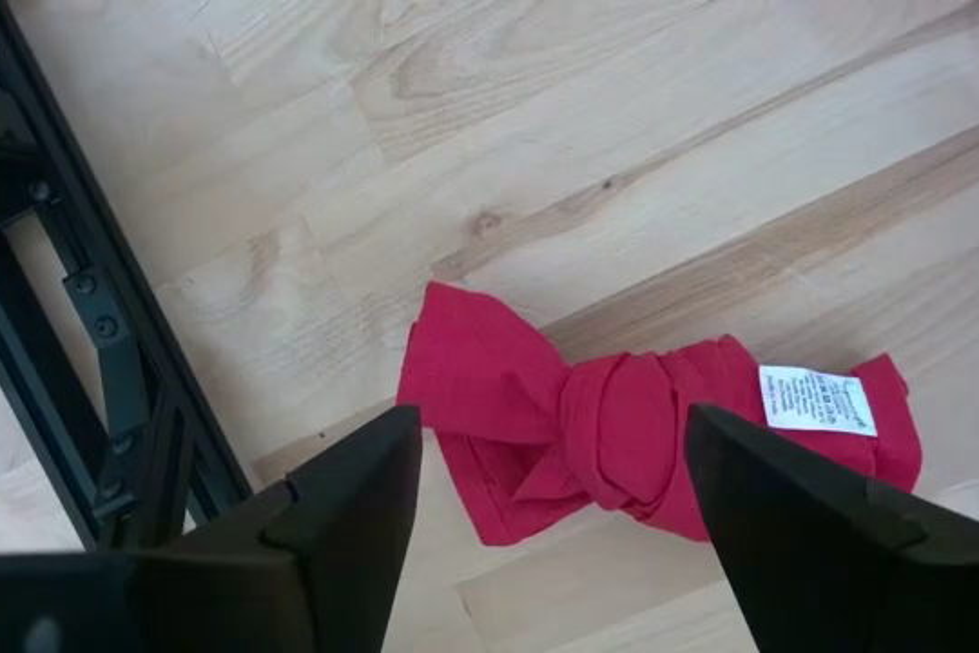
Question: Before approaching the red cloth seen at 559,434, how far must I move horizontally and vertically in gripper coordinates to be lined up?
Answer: right by 0.4 in / down by 2.4 in

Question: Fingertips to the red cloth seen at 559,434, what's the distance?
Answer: ~4.8 in

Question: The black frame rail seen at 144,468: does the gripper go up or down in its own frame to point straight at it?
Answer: down

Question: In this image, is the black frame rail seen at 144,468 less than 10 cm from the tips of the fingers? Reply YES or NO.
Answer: NO

